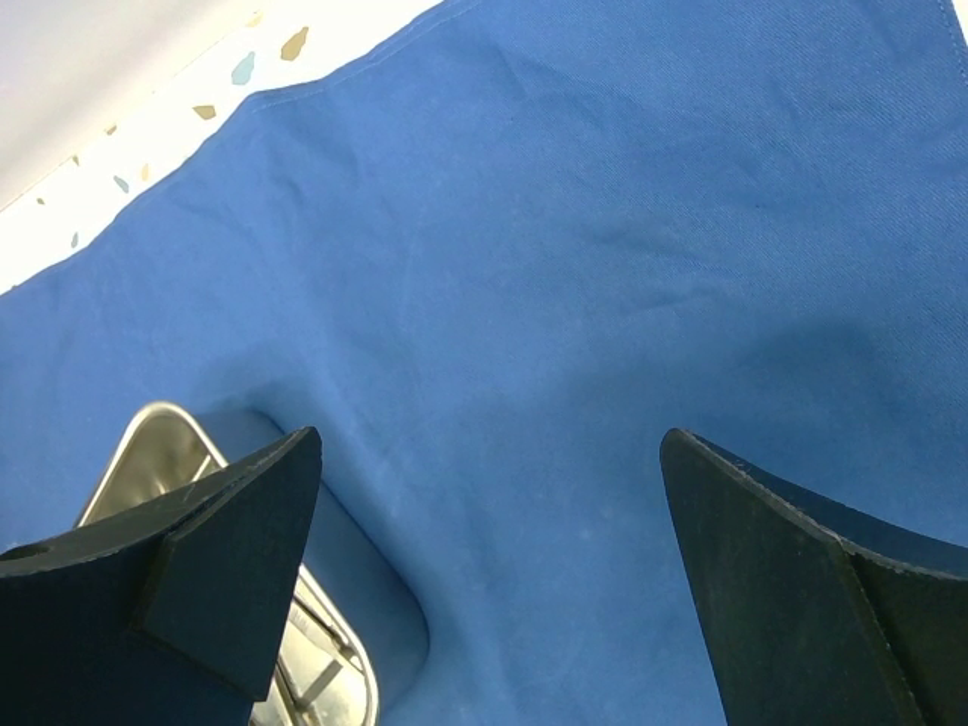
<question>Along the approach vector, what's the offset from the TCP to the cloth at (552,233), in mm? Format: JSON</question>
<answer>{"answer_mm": 83}</answer>
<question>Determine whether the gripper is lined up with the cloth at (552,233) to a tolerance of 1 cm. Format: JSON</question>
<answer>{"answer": false}</answer>
